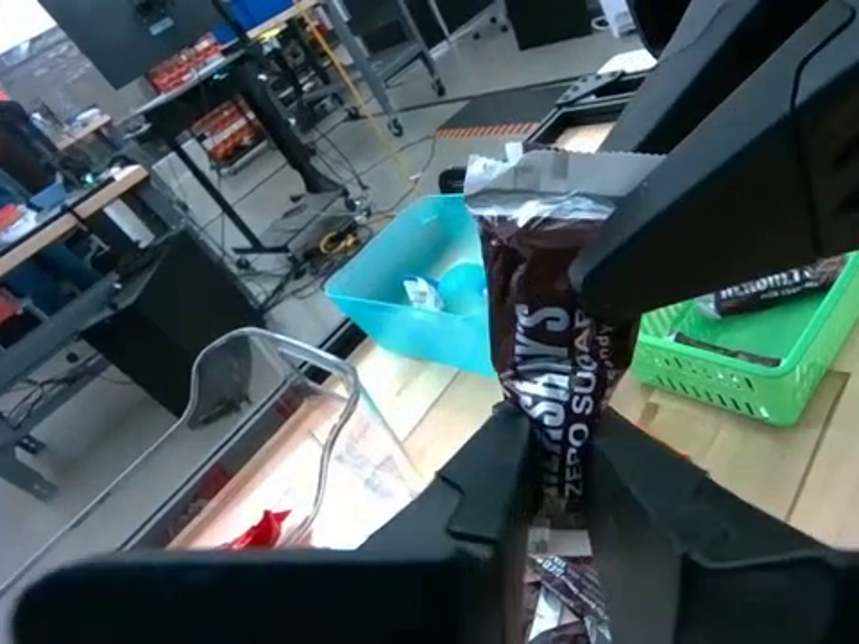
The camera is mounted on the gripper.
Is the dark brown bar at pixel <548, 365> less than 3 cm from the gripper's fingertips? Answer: yes
